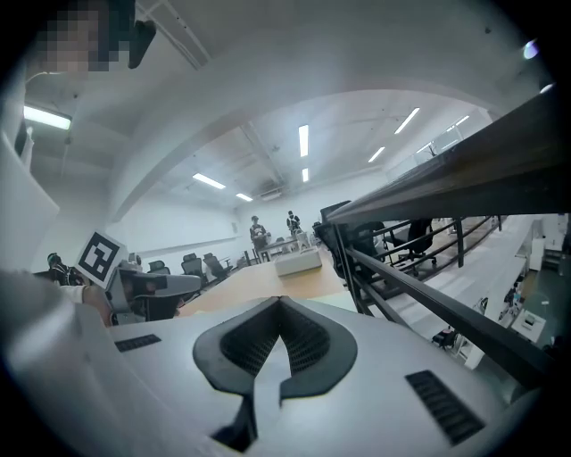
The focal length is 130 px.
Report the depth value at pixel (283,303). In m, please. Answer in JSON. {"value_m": 0.09}
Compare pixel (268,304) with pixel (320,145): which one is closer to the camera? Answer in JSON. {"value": "pixel (268,304)"}
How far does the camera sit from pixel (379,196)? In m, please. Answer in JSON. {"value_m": 0.25}
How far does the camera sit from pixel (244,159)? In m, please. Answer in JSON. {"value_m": 3.12}
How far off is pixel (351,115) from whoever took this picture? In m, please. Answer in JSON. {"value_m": 2.45}
